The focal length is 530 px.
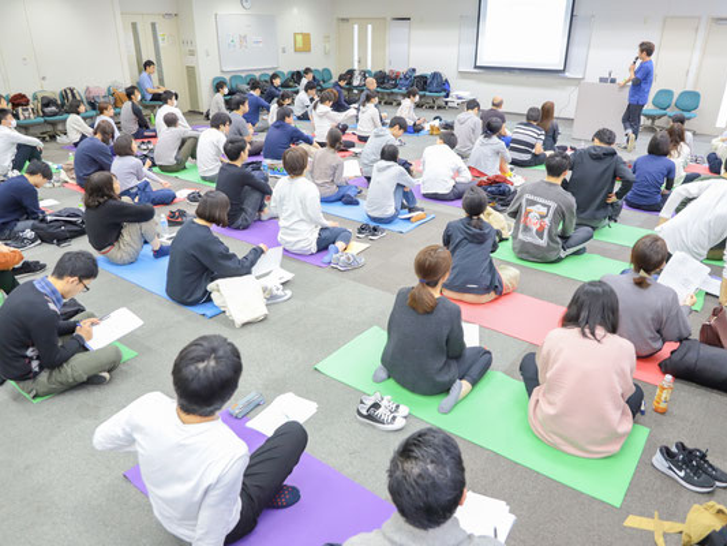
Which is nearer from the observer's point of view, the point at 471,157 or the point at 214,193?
the point at 214,193

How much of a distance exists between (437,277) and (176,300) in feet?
7.88

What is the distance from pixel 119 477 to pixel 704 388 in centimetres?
346

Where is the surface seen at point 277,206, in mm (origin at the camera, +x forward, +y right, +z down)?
(5089, -831, -640)

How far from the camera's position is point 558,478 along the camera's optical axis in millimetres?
2614

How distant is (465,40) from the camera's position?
1286 centimetres

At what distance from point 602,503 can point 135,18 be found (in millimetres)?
12628

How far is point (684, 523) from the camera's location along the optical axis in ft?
7.83

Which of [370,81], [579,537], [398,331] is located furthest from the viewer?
[370,81]

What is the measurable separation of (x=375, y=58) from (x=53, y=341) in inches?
529

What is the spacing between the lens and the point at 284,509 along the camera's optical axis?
2.44 meters

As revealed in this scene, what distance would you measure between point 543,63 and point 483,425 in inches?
428

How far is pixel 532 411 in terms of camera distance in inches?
115

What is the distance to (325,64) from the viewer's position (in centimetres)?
1518

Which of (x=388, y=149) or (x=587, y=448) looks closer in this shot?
(x=587, y=448)

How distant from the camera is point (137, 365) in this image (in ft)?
11.6

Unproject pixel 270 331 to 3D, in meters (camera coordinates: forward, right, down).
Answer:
(3.94, -0.70, 0.43)

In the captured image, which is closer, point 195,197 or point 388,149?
point 388,149

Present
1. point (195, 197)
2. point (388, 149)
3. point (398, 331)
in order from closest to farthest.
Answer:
1. point (398, 331)
2. point (388, 149)
3. point (195, 197)

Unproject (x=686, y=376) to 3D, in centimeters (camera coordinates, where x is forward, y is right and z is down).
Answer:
(331, 204, 65)

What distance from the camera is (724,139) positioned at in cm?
766

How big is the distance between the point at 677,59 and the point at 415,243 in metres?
8.41

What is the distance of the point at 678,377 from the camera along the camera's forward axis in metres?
3.37
